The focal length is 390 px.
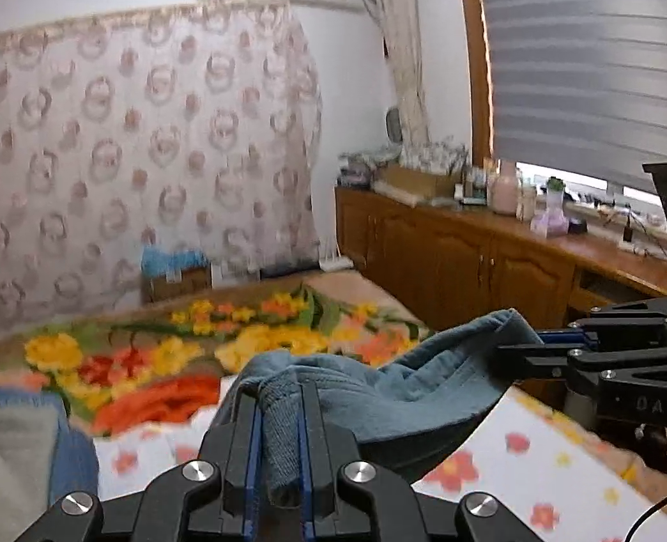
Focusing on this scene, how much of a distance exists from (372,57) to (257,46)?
702 millimetres

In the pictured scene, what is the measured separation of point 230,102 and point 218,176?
37.6 centimetres

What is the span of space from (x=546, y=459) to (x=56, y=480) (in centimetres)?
46.5

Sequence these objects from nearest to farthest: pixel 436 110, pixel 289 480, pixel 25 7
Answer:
pixel 289 480 → pixel 25 7 → pixel 436 110

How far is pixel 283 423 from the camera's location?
100 mm

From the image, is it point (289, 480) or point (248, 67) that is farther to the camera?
point (248, 67)

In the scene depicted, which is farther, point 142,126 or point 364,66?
point 364,66

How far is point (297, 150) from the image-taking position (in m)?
1.990

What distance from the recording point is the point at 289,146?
1965 mm

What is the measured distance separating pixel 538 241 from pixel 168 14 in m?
1.859

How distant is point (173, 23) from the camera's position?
150.7 cm

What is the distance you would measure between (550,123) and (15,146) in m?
2.376

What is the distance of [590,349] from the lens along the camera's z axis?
0.473 feet

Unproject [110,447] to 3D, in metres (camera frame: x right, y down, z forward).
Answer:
(-0.238, 0.190, 0.347)

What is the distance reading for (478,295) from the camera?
1.535 m

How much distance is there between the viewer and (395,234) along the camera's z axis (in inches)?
74.07

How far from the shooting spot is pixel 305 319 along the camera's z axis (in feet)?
3.937

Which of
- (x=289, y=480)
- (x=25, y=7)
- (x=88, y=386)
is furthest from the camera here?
(x=25, y=7)

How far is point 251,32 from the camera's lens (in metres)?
1.707

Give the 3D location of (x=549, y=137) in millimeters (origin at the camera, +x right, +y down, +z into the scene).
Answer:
(991, -613, 1530)

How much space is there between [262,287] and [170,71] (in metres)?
1.131

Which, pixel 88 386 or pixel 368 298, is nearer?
pixel 88 386

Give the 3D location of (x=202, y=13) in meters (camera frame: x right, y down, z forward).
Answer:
(-0.585, -1.279, 1.556)
